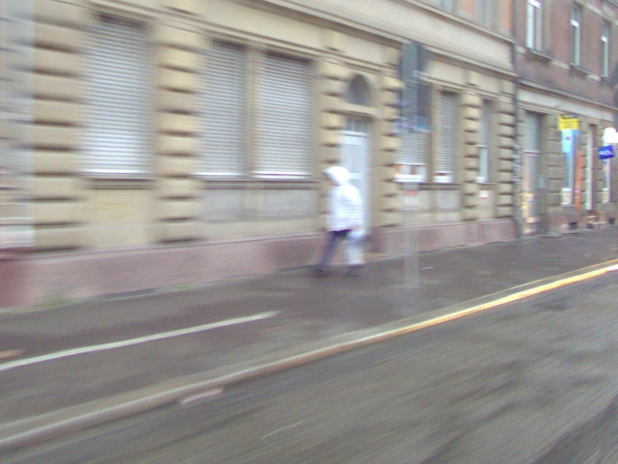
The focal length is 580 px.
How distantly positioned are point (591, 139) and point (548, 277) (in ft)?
39.1

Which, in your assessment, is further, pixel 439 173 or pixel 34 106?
pixel 439 173

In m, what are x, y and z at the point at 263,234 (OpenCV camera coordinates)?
(-0.71, 0.04, 9.00)

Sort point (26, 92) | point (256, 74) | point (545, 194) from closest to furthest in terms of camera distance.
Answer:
point (26, 92) < point (256, 74) < point (545, 194)

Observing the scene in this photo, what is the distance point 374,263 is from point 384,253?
42.3 inches

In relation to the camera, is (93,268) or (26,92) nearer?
(26,92)

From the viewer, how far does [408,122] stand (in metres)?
8.75

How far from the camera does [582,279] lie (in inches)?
408

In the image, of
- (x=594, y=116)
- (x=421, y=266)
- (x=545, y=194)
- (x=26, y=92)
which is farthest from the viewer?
(x=594, y=116)

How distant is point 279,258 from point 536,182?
432 inches

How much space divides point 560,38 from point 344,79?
1039cm

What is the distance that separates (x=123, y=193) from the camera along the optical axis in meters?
7.13

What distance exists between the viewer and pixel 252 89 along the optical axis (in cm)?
875

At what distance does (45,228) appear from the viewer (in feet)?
20.4

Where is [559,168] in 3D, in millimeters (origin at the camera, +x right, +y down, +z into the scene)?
(7037, -1813, 18155)

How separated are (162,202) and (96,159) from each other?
1.04m

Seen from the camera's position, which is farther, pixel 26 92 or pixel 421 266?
pixel 421 266

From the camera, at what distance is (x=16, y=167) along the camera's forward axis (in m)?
5.76

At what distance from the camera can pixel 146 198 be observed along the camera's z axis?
24.2 ft

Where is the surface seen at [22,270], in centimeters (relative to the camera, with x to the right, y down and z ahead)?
(-311, 43, 597)

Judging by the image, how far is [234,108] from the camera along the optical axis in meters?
8.75

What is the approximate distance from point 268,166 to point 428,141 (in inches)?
198

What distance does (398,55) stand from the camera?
8.70 m
